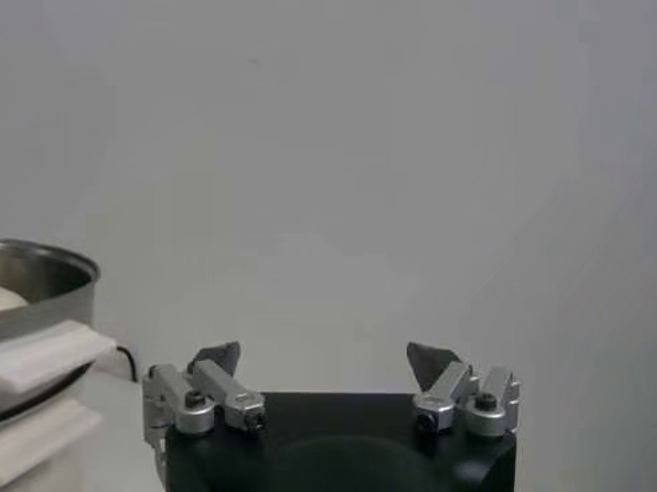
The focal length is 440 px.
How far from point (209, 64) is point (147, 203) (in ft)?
0.686

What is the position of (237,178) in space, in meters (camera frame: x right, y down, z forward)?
(-0.121, -0.089, 0.583)

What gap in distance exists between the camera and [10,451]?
25.9cm

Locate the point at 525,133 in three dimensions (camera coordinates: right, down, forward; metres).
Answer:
(0.214, -0.123, 0.497)

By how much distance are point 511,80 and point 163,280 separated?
508mm

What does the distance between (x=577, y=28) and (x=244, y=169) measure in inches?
15.93

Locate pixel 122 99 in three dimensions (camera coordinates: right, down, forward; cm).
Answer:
(-29.2, -20.7, 61.2)

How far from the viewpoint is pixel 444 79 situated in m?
0.511

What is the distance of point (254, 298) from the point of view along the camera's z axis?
0.593 meters

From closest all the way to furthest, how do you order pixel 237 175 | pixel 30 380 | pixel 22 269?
pixel 30 380
pixel 22 269
pixel 237 175

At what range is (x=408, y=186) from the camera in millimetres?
531

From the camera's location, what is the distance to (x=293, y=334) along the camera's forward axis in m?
0.586

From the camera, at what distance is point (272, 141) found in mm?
567

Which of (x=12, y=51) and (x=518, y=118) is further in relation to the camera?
(x=12, y=51)

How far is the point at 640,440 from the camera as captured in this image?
0.504m

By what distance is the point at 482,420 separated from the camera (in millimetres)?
152

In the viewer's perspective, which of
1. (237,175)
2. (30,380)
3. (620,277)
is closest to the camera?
(30,380)

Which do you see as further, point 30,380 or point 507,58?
point 507,58

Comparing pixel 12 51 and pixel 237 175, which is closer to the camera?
pixel 237 175

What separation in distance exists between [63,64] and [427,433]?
71.8 cm

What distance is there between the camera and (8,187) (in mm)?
672

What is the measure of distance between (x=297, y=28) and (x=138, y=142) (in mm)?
268

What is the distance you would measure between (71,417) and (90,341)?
61 millimetres
